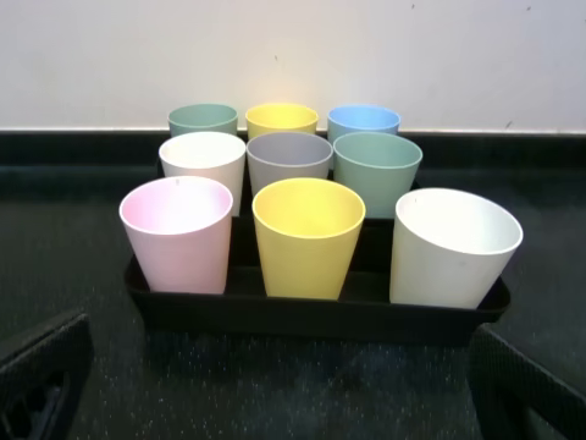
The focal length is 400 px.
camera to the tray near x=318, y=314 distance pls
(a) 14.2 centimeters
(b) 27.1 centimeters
(b) 27.1 centimeters
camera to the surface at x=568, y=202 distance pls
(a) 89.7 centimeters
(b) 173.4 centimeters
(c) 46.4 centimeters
(c) 46.4 centimeters
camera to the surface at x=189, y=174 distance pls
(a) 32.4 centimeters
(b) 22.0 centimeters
(a) 32.4 centimeters
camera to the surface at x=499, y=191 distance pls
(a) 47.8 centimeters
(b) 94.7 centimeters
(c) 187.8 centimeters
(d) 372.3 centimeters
(a) 47.8 centimeters
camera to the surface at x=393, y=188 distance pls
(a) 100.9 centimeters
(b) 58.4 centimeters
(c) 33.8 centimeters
(c) 33.8 centimeters
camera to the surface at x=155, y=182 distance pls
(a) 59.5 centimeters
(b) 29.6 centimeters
(b) 29.6 centimeters
